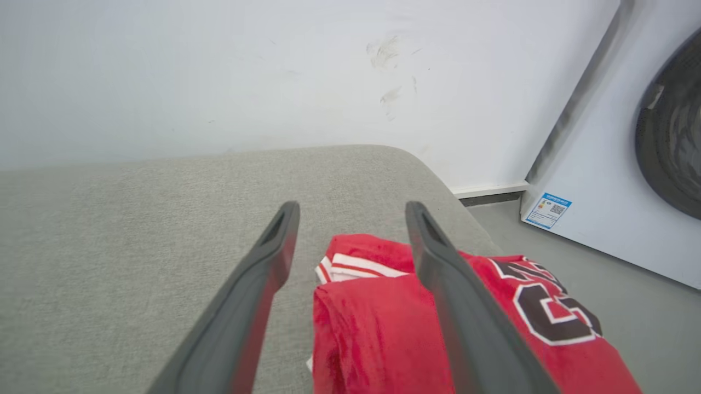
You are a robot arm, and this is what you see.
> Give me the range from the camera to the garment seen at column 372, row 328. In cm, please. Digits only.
15.7
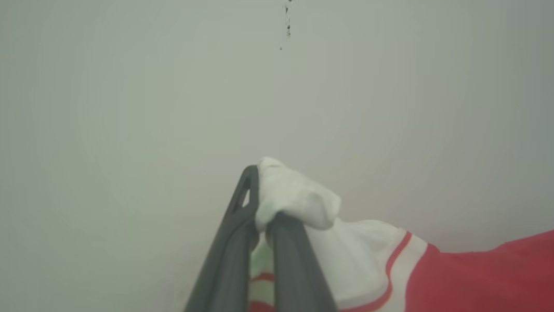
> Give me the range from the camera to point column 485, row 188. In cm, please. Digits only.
32.5
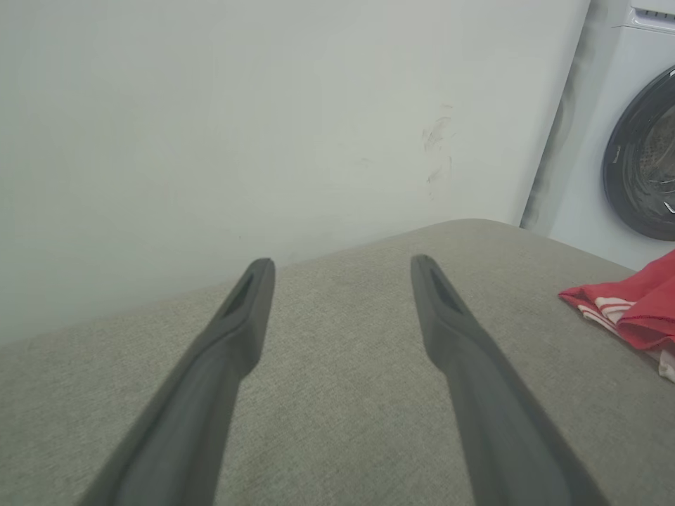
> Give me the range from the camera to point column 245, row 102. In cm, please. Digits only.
45.4
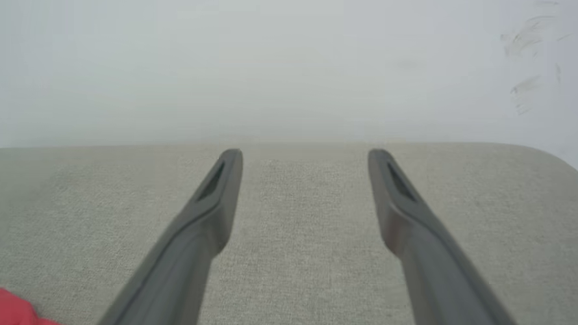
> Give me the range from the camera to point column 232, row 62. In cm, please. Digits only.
60.1
